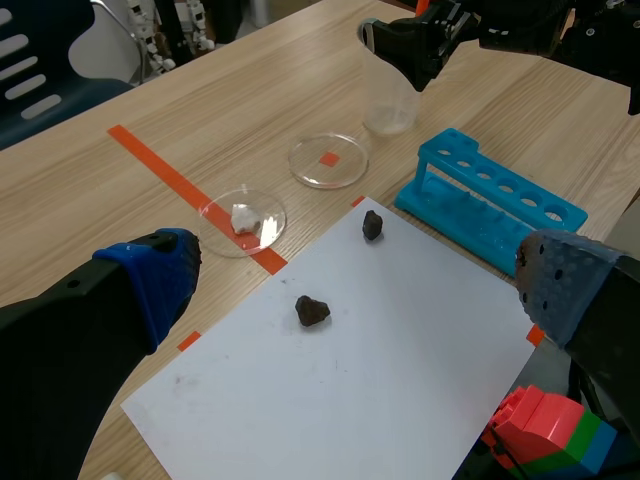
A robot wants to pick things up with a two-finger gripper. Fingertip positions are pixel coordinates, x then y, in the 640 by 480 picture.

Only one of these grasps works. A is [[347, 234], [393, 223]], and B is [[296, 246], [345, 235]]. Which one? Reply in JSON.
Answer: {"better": "A", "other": "misses"}

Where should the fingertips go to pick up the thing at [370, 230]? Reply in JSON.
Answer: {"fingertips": [[352, 227], [392, 232]]}

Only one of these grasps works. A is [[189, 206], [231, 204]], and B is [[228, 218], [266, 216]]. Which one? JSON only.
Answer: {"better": "B", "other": "misses"}

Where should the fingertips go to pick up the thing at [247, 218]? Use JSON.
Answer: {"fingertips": [[223, 223], [269, 222]]}

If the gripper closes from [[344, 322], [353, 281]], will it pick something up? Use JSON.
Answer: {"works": false, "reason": "misses"}

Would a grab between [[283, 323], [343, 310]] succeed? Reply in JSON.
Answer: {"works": true}

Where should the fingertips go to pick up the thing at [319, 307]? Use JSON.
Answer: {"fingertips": [[307, 336], [317, 297]]}

